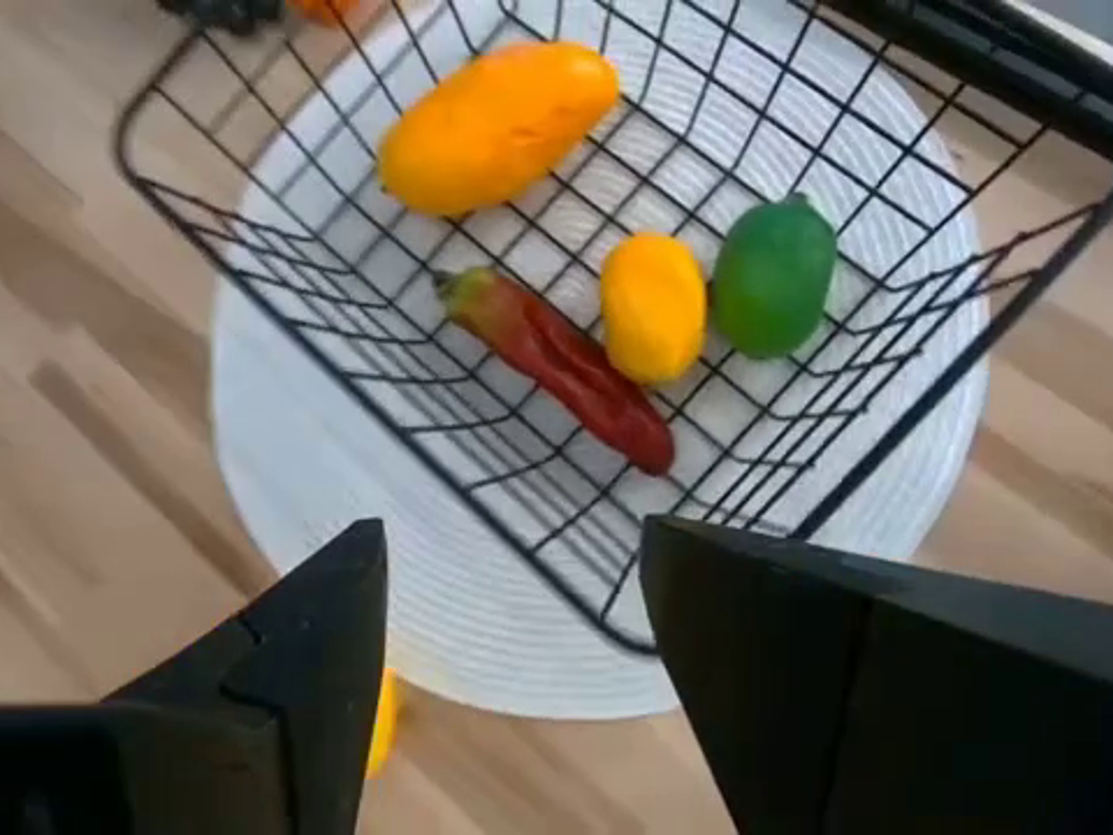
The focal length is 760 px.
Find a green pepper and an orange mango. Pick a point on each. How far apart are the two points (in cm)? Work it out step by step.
Green pepper: at (775, 274), depth ≈ 30.6 cm
Orange mango: at (499, 121), depth ≈ 33.3 cm
Offset in the image plane ≈ 13.3 cm
Depth offset = 33.3 − 30.6 = 2.7 cm
Straight-line distance = √(offset in the image plane² + depth offset²) = √(13.3² + 2.7²) = 13.6 cm
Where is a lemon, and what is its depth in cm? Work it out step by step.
Location: (652, 302)
Edges: (653, 233), (653, 386)
Apparent span = 386 − 233 = 153 px
Physical span ≈ 6.6 cm
Depth = focal length × physical span ÷ apparent span = 760 × 6.6 ÷ 153 = 32.8 cm
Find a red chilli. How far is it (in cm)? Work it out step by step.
Location: (562, 367)
Edges: (455, 274), (673, 454)
Apparent span = √((673 − 455)² + (454 − 274)²) = 283 px
Physical span ≈ 12.9 cm
Depth = focal length × physical span ÷ apparent span = 760 × 12.9 ÷ 283 = 34.6 cm
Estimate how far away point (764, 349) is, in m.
0.321
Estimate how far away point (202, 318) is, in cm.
41.3
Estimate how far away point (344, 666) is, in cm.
7.6
